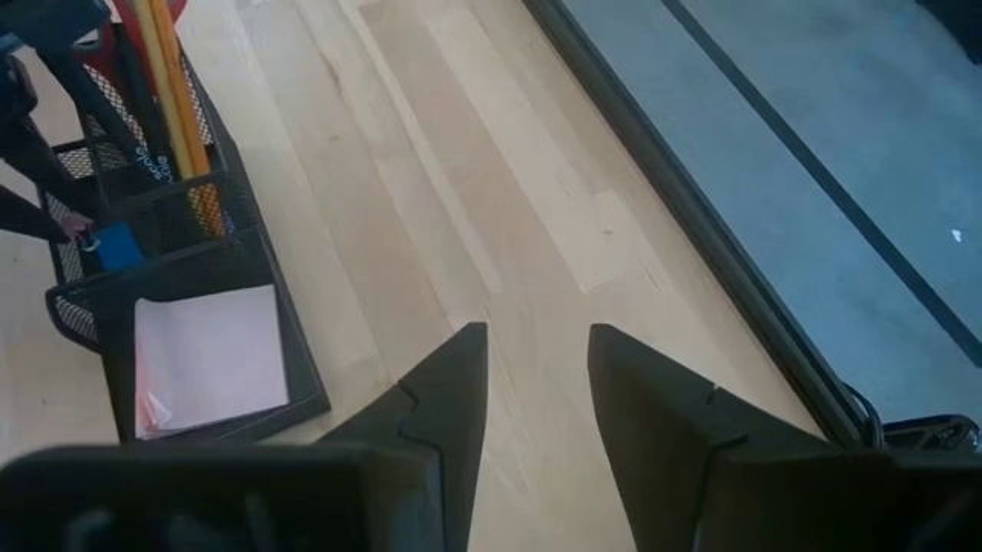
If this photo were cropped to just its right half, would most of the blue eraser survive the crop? no
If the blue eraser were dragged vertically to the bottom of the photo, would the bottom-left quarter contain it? yes
